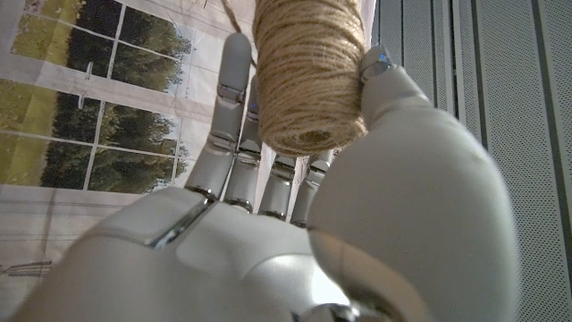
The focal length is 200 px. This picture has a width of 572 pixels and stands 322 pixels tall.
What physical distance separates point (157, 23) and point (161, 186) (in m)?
0.313

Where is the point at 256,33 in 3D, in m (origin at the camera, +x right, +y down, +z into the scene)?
(-0.018, -0.066, 0.106)

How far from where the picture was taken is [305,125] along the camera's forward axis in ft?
0.299

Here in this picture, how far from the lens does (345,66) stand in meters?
0.093

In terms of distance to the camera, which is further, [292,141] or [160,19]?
[160,19]

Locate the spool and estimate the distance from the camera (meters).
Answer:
(308, 72), 0.091 meters

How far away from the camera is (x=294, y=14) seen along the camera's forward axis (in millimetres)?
93

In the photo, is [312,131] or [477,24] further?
[477,24]

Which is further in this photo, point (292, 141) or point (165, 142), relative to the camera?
point (165, 142)

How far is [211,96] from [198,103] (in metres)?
0.032

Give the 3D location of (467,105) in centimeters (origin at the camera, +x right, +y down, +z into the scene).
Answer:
(89.6, -29.2, 99.9)

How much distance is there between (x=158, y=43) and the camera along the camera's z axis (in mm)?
412

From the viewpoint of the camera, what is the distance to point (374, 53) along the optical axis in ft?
0.311

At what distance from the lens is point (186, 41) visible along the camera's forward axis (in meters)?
0.435

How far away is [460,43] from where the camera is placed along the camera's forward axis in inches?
41.73

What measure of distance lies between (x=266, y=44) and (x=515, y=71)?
1307mm

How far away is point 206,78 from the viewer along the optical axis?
448 mm

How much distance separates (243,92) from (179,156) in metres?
0.369
